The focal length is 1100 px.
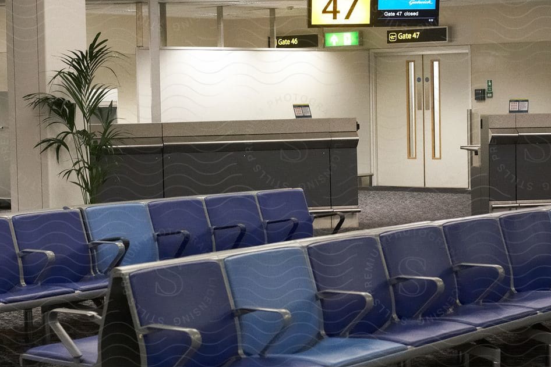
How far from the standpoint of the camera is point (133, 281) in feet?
13.6

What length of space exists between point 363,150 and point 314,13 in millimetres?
4659

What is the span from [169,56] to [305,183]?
10.5ft

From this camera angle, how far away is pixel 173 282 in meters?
4.24

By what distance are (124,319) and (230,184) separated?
7323 millimetres

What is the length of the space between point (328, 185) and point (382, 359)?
292 inches

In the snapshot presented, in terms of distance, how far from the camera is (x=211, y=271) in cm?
438

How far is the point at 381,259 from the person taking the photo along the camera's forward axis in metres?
5.10

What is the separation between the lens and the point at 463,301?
5.55 meters

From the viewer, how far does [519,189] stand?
11.9 m

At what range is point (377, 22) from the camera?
13502 mm

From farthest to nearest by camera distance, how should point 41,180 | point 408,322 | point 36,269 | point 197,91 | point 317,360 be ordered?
point 197,91 > point 41,180 > point 36,269 > point 408,322 > point 317,360

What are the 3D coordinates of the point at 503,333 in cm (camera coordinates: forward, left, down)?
(663, -137, 90)

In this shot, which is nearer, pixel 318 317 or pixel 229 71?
pixel 318 317

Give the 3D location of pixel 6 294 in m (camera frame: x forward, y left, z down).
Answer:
(6.06, 1.50, 0.62)

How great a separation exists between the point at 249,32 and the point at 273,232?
462 inches

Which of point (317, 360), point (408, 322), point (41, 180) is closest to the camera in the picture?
point (317, 360)

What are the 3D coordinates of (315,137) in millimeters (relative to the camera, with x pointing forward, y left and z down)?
(11831, -433, -494)

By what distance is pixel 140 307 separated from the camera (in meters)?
4.14

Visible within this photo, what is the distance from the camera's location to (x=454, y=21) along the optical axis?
17.0 metres

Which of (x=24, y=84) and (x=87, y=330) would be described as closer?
(x=87, y=330)

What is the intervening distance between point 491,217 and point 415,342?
1305 millimetres

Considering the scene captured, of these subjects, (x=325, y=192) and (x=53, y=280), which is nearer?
(x=53, y=280)
